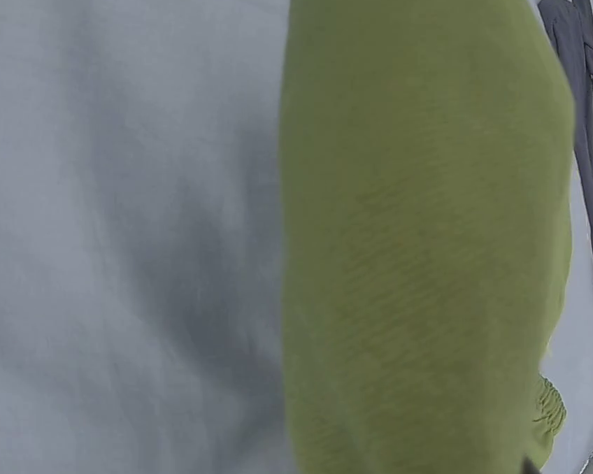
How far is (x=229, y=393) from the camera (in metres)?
0.143

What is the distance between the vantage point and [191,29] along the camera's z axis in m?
0.140

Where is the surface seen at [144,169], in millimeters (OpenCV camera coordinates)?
(-55, -23, 133)

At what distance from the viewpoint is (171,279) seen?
136mm

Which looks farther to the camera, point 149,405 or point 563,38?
point 563,38

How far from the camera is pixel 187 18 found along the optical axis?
0.139m

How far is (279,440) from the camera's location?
15.1 cm

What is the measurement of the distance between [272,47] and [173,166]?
71mm

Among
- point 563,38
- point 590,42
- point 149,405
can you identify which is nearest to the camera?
point 149,405

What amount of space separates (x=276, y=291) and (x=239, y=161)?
5.5cm

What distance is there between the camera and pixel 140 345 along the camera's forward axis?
0.423 feet

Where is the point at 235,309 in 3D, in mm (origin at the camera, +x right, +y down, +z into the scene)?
(-24, 28, 147)

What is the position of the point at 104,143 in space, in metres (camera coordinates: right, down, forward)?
(-0.068, -0.030, 0.126)

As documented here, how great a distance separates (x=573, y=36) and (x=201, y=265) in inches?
24.09

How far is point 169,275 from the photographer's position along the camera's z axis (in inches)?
5.36

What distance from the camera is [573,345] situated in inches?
12.77

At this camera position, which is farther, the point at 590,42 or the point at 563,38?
the point at 590,42

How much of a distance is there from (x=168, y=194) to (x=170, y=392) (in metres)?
0.070

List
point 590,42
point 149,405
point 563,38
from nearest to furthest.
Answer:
point 149,405 < point 563,38 < point 590,42

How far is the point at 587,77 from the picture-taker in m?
0.424

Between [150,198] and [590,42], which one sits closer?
[150,198]

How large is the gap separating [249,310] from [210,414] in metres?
0.043

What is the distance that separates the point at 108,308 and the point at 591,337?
0.508m
